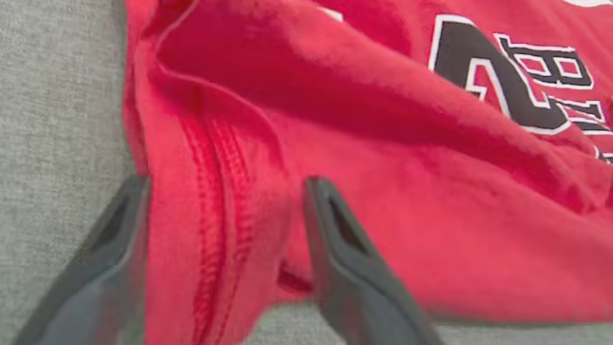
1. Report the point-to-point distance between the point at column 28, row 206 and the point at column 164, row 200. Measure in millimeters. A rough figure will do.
40
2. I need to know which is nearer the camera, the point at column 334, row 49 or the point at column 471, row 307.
point at column 334, row 49
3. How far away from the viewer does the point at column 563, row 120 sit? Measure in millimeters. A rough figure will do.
247
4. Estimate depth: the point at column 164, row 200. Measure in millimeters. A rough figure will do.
107
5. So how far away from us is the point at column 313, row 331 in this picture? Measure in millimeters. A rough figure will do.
145
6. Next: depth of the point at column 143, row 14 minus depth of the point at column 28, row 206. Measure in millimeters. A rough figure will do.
25
